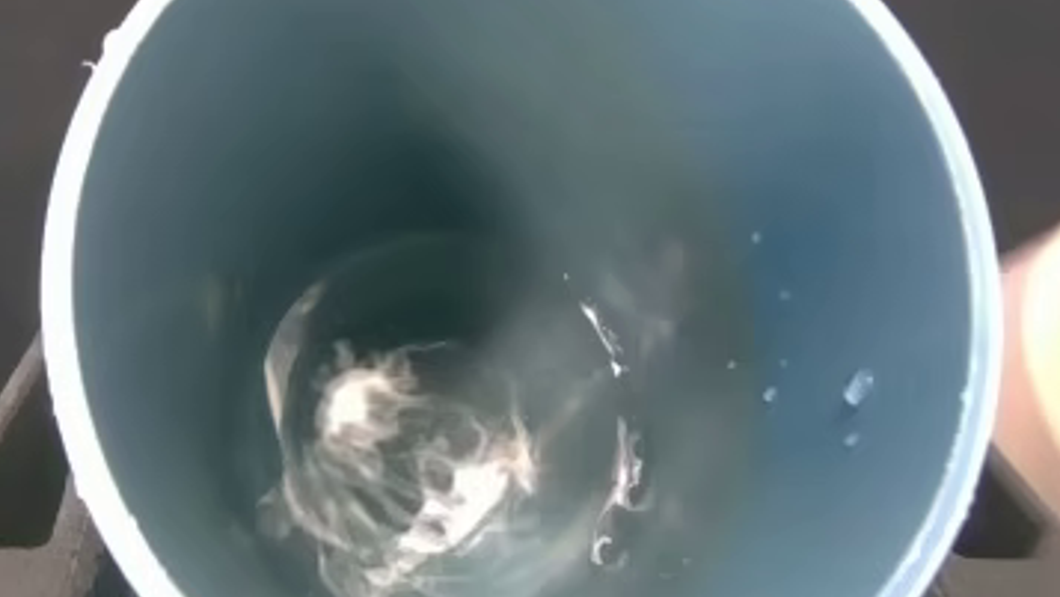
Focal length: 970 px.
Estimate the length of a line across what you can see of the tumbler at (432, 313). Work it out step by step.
Real span ≈ 7.1 cm
Opposite edges: (43, 313), (996, 313)
Span in pixels = 996 − 43 = 953 px
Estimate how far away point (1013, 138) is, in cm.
33.2
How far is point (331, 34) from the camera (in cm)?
9.9
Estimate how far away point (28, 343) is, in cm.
25.7
